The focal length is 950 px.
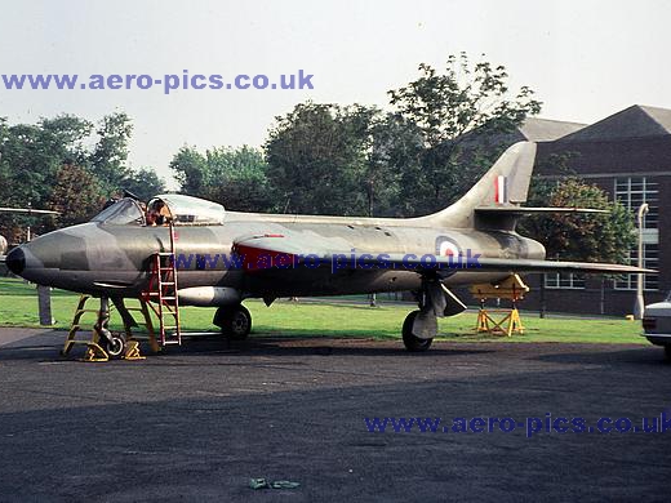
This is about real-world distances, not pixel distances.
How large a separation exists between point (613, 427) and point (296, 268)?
10.9m

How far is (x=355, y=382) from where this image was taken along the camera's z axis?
1448cm

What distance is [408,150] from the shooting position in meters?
55.8

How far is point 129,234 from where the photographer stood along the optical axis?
18.2 meters

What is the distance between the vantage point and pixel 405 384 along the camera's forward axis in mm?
14212

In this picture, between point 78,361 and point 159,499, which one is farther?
point 78,361

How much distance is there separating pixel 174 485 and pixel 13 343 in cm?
1438

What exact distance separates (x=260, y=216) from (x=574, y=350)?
7688mm

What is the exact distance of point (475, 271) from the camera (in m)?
23.9

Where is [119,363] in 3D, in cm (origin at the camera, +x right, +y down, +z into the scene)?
(-392, 202, 1714)

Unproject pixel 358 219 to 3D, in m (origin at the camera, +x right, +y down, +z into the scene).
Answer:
(0.55, -0.78, 23.27)

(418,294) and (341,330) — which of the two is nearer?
(418,294)

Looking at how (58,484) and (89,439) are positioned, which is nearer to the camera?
(58,484)

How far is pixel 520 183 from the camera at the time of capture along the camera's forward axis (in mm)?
26215

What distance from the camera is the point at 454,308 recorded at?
21.5 metres

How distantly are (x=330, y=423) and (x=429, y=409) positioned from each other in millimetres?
1695

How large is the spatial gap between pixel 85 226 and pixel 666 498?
13.4 m

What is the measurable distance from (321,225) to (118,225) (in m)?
5.72

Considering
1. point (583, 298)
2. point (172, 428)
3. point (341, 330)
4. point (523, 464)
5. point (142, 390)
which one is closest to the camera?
point (523, 464)

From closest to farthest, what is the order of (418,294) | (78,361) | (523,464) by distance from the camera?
1. (523,464)
2. (78,361)
3. (418,294)

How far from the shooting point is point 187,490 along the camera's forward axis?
288 inches

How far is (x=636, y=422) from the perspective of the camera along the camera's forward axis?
35.8 ft

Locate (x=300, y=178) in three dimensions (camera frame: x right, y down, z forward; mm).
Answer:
(-2367, -4863, 63170)
